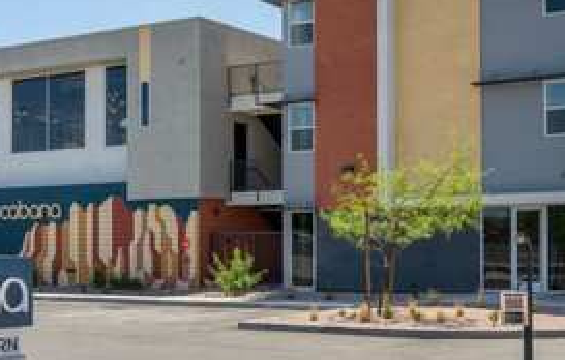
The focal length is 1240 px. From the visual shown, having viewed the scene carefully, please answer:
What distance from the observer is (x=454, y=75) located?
108ft

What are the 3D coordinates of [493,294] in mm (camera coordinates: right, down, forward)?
(5228, 2828, 31243)

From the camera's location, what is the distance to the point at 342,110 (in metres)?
34.7

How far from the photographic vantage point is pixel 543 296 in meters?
30.8

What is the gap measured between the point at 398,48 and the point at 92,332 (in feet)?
46.3

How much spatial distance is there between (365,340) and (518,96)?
12.0 m

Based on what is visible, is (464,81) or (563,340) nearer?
(563,340)

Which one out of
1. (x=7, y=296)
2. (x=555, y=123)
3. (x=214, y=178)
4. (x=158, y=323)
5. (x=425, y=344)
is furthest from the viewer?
(x=214, y=178)

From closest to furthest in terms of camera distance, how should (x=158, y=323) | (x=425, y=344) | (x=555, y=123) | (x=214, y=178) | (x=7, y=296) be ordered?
(x=7, y=296) < (x=425, y=344) < (x=158, y=323) < (x=555, y=123) < (x=214, y=178)

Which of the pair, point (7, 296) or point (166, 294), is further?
point (166, 294)

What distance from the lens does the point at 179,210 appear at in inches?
1537

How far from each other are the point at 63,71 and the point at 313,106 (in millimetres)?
11451

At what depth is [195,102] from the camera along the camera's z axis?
38414 mm

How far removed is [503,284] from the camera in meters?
32.4

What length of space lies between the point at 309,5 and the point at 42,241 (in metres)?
13.3

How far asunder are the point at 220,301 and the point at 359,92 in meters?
7.02

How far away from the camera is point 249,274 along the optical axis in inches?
1480

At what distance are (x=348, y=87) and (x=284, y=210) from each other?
4611 mm

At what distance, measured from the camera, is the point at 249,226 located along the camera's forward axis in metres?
40.8

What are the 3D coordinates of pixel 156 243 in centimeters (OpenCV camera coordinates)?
(-402, 200, 3949)

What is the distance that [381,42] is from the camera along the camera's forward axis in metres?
33.7

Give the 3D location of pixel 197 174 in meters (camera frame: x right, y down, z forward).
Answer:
(-2.63, -0.16, 38.34)

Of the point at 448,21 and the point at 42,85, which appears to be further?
the point at 42,85
